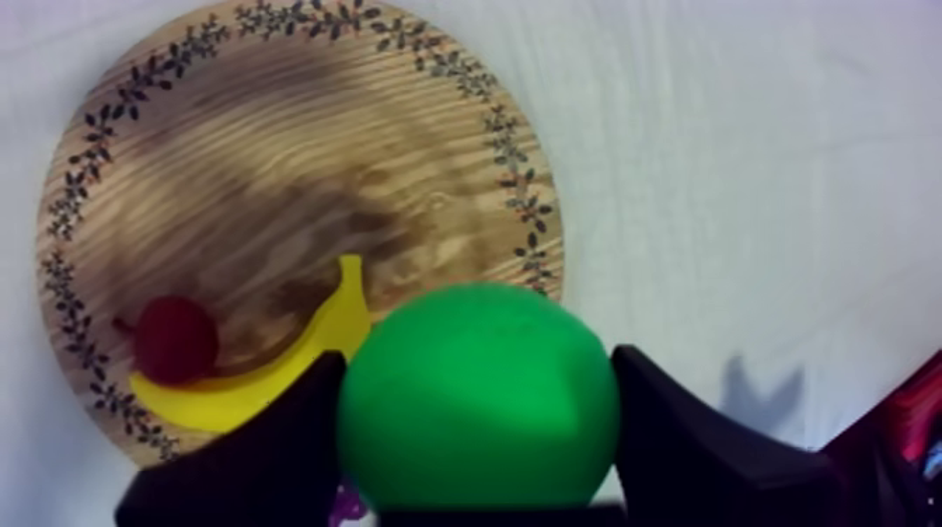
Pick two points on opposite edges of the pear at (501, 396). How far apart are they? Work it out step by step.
Actual size ≈ 6.3 cm
Opposite edges: (339, 396), (617, 396)
Size in pixels = 617 − 339 = 278 px
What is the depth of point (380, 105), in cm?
30.6
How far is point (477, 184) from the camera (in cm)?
33.2
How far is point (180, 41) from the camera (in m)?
0.255
